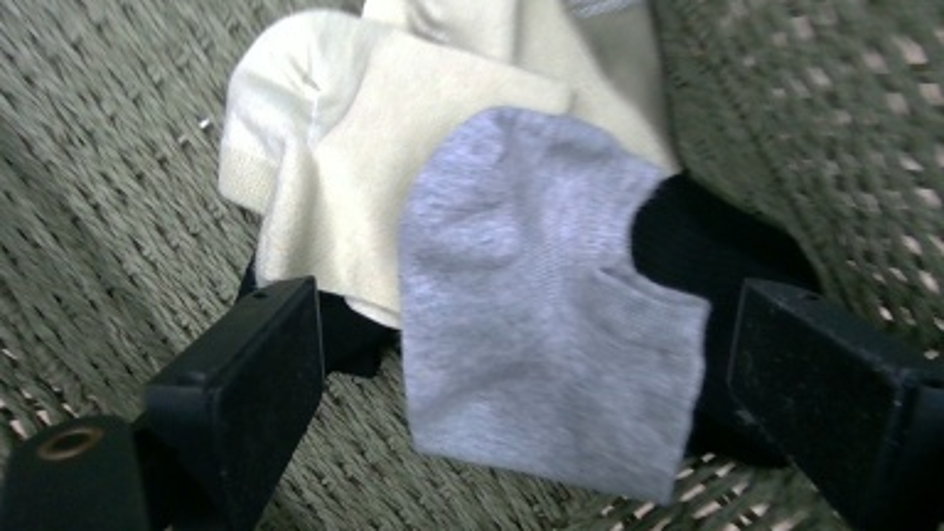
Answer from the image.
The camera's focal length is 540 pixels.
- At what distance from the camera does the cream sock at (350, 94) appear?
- The z-distance from the camera to the cream sock at (350, 94) is 155 mm.
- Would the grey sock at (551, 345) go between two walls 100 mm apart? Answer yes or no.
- Yes.
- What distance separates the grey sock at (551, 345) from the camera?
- The camera sees the grey sock at (551, 345) at a depth of 140 mm.
